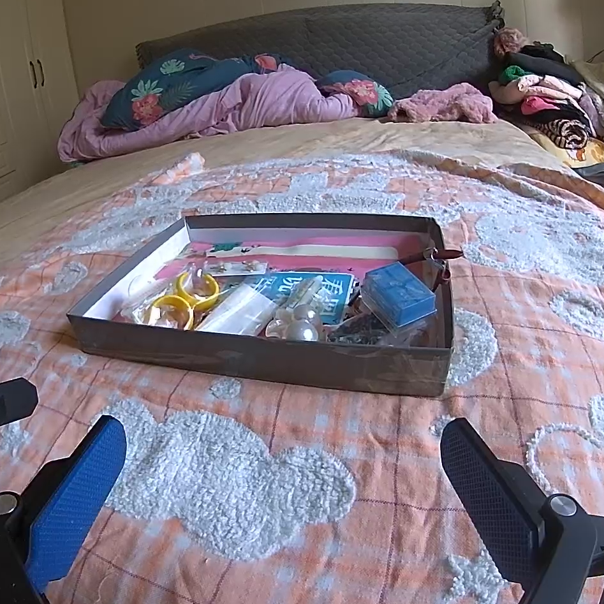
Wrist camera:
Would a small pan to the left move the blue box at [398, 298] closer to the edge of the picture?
Yes.
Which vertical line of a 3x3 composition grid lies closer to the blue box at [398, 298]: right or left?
Right.
